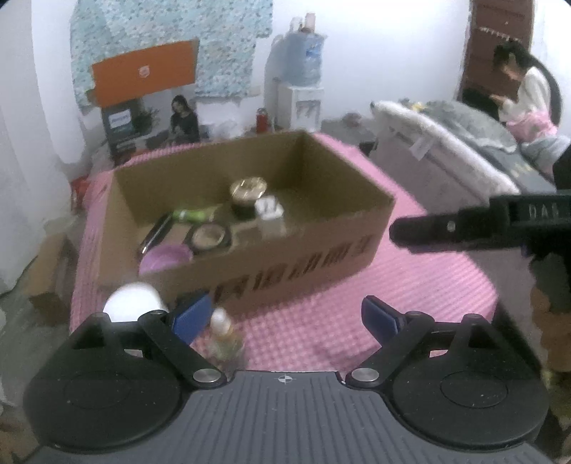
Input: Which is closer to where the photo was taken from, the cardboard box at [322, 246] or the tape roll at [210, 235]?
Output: cardboard box
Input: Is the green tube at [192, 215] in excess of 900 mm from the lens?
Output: No
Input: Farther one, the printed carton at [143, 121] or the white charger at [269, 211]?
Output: printed carton
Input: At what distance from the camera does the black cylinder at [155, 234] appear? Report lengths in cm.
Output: 35.7
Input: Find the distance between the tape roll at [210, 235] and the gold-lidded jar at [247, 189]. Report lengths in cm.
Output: 8.9
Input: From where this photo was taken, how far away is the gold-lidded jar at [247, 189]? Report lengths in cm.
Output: 39.9
